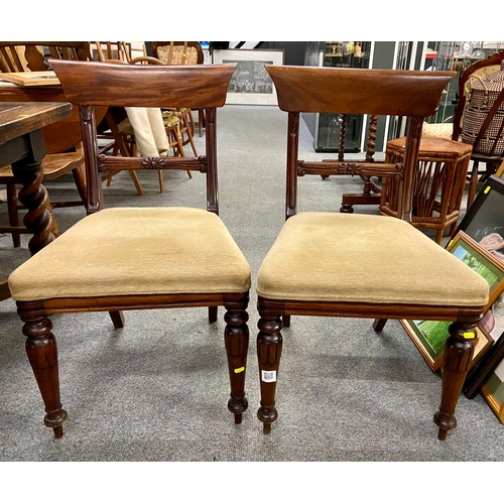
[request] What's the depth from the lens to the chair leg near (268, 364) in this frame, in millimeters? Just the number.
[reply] 1618
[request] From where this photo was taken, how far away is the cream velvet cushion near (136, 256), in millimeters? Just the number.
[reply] 1596
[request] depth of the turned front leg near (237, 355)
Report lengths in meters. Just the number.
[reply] 1.642
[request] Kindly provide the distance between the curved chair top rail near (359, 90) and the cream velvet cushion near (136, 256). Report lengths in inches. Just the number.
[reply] 30.5
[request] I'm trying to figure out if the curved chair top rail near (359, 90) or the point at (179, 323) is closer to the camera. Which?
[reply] curved chair top rail near (359, 90)
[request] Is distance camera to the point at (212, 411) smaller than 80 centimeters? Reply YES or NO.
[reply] NO
